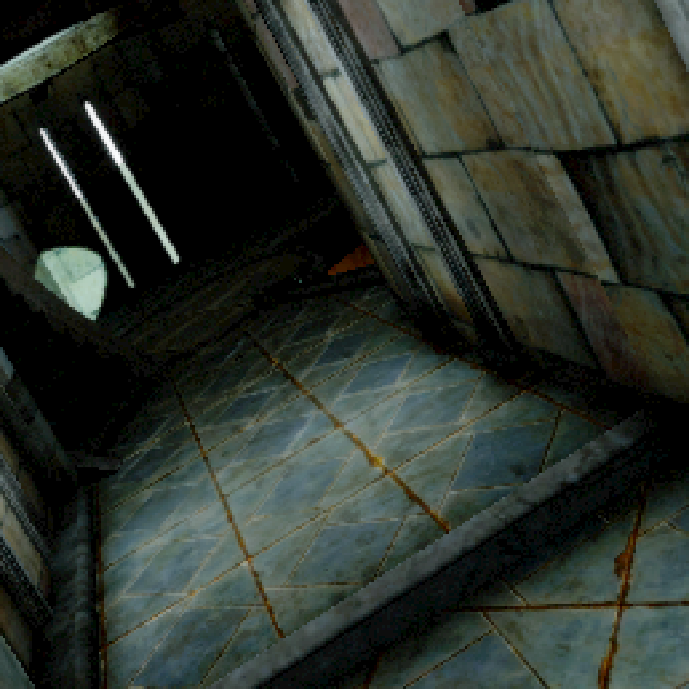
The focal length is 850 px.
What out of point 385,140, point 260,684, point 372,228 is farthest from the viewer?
point 372,228

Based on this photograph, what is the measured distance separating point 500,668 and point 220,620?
5.40 feet

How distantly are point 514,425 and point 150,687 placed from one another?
234 centimetres

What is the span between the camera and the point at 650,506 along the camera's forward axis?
12.9 ft

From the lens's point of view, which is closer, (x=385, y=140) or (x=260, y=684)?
(x=260, y=684)

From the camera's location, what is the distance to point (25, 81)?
37.6 ft

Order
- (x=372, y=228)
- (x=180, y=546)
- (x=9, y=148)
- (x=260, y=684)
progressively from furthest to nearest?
(x=9, y=148) > (x=372, y=228) > (x=180, y=546) > (x=260, y=684)

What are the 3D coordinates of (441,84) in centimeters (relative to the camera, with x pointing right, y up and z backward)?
(44, 127, -414)

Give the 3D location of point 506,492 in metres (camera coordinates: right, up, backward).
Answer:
(0.73, -0.68, -4.46)

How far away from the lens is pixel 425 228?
17.7ft

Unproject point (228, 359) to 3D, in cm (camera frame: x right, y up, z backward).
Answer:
(-124, -11, -876)

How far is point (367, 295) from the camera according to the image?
8451 mm

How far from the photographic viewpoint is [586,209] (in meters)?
3.71

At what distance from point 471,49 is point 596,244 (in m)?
0.98

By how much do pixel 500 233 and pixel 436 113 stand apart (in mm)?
706

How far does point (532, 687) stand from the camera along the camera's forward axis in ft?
10.9

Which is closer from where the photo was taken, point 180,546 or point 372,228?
point 180,546

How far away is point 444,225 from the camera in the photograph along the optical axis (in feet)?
16.7

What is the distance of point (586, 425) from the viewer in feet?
15.3

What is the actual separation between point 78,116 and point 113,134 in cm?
71

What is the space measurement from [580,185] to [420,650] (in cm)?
199

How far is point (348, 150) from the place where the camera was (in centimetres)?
605

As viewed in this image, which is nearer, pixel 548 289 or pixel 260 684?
pixel 260 684
